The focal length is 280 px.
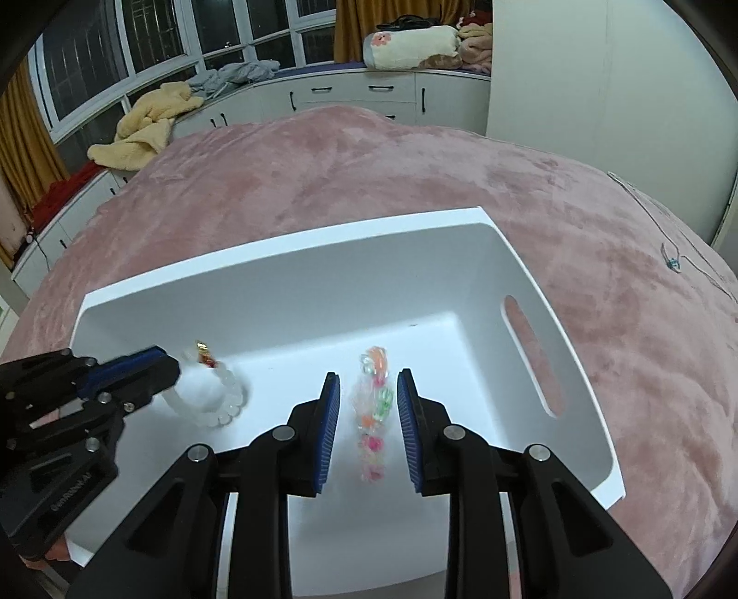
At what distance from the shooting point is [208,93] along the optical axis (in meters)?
1.187

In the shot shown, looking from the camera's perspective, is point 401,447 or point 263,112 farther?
point 263,112

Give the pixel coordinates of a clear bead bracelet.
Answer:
(216, 396)

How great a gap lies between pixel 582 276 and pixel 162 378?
0.358m

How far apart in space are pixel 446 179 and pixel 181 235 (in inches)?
12.98

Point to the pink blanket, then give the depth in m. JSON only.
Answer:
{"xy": [322, 175], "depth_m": 0.367}

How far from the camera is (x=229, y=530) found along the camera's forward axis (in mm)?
134

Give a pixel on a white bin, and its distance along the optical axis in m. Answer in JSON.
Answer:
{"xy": [286, 257], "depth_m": 0.146}

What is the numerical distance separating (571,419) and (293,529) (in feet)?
0.595

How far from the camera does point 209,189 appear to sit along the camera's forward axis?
295mm

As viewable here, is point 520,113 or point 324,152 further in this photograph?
point 520,113

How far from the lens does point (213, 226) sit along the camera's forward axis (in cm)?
27.0

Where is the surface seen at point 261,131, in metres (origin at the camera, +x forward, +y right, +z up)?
(0.409, -0.191, 0.313)

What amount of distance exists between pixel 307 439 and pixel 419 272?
13.2 cm

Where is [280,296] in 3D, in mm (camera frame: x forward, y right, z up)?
(169, -55, 6)

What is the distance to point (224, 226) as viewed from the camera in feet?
0.913

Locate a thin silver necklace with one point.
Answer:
[673, 261]

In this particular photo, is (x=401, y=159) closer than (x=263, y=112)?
Yes

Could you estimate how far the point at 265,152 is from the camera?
1.130 feet

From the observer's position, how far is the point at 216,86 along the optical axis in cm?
117.3

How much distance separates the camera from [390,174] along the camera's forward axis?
34.0cm

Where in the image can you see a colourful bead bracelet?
(373, 414)
